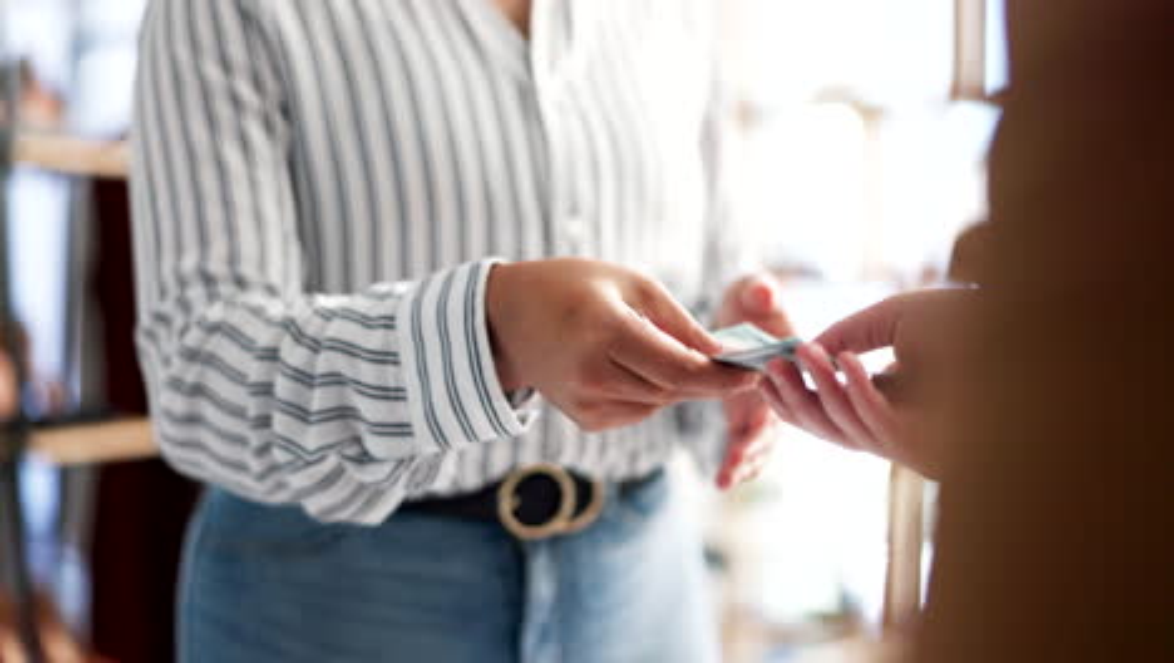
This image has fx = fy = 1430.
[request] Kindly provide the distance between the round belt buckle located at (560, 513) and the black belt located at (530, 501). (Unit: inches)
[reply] 0.9 in
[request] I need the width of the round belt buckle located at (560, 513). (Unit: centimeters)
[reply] 7.4 cm
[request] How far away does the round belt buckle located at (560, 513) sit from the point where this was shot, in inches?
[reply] 40.8 in
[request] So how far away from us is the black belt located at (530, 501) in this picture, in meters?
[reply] 1.032 m
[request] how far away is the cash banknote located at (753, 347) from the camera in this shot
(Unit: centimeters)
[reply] 76.1 cm
